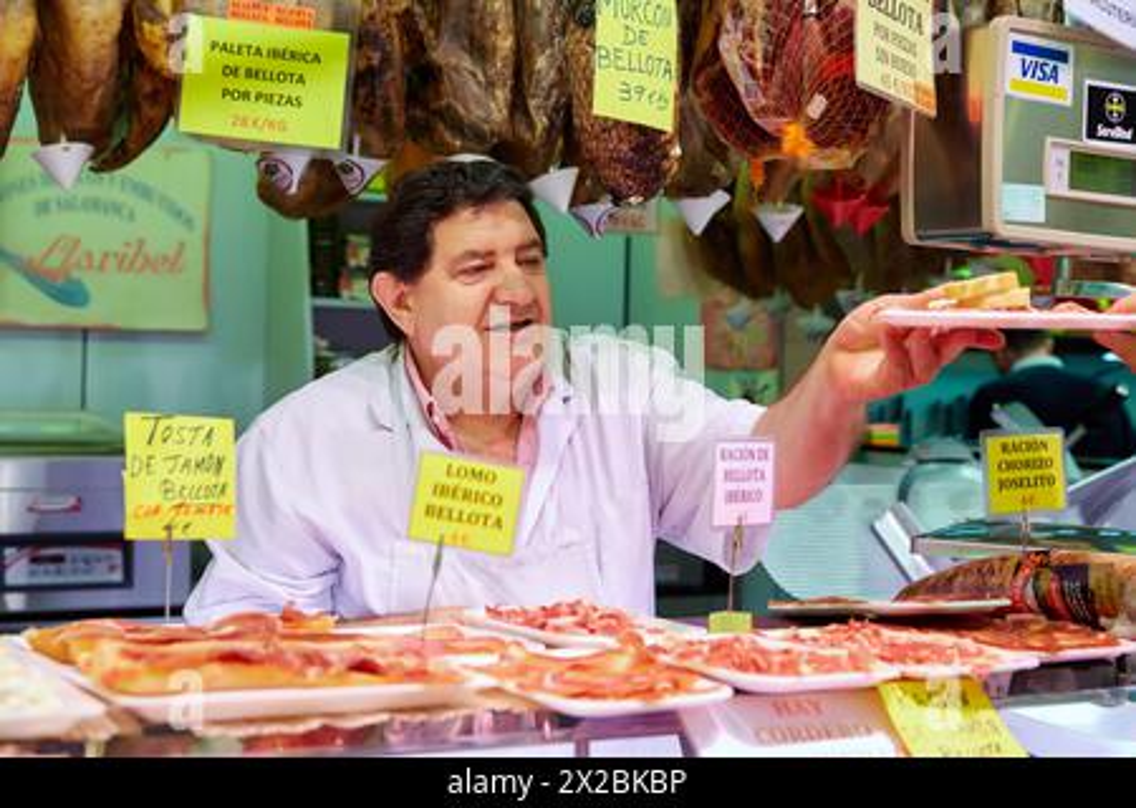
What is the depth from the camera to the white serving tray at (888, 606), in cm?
214.5
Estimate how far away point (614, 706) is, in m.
1.537
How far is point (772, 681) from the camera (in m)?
1.668
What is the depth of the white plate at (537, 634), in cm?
189.8
